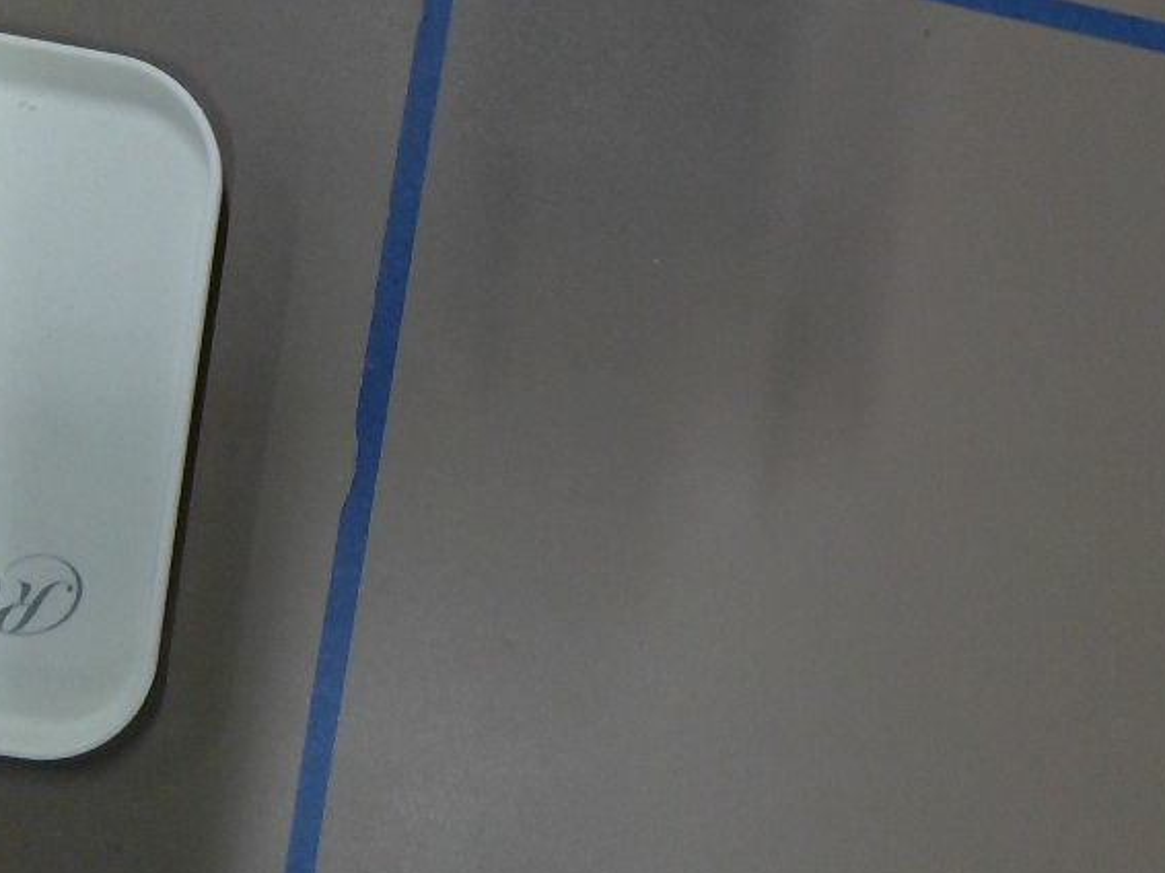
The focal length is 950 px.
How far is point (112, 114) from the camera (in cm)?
30.1
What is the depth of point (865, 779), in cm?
34.2
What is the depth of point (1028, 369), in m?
0.335
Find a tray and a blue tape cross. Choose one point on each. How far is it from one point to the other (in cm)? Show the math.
Tray: pixel (62, 161), depth ≈ 30.1 cm
Blue tape cross: pixel (429, 52), depth ≈ 31.1 cm
Offset across the image ≈ 12.2 cm
Depth offset = 31.1 − 30.1 = 1.0 cm
Distance = √(offset across the image² + depth offset²) = √(12.2² + 1.0²) = 12.2 cm
